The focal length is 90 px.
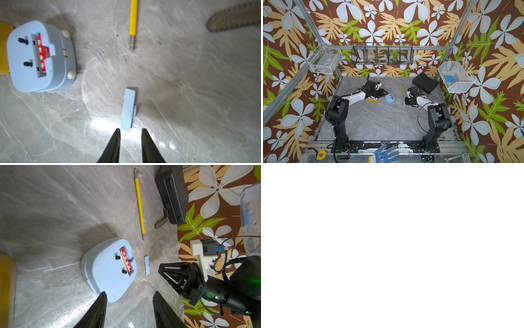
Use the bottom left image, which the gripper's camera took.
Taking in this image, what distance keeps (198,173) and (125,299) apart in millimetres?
698

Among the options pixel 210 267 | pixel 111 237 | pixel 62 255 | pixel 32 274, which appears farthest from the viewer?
pixel 210 267

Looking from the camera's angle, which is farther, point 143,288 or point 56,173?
point 143,288

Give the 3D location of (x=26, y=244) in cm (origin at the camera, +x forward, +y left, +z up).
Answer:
(10.4, 11.9, 0.1)

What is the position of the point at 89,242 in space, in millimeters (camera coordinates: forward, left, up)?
(159, 71, 6)

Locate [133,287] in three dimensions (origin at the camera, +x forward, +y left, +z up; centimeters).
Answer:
(24.9, -0.9, -10.7)

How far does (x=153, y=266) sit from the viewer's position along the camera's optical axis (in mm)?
336

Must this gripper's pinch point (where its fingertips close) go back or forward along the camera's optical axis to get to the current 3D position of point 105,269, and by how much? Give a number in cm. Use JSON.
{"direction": "forward", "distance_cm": 4.4}

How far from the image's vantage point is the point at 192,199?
21.37 inches

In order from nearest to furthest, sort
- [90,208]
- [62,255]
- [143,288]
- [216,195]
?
[62,255]
[90,208]
[143,288]
[216,195]

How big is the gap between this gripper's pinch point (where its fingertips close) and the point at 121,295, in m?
0.077

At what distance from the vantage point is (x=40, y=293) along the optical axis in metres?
0.113

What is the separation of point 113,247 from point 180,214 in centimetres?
38.0

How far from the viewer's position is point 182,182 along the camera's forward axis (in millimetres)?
395

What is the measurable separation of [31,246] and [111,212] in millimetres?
135

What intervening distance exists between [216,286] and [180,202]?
0.991 feet

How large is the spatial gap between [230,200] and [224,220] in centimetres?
9.1

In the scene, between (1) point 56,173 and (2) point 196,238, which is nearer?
(1) point 56,173

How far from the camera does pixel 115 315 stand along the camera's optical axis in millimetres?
203

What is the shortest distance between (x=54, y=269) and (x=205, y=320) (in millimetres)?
864

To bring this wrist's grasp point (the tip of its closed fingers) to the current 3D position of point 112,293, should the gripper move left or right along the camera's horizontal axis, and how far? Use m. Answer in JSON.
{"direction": "left", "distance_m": 0.028}

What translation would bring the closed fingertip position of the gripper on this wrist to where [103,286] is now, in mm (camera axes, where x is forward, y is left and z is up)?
(40, 39, -6)

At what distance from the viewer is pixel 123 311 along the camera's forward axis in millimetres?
220

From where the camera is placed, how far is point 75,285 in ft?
0.468

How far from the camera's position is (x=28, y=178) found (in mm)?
105

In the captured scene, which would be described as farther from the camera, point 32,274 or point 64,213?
point 64,213

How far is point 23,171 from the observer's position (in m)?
0.103
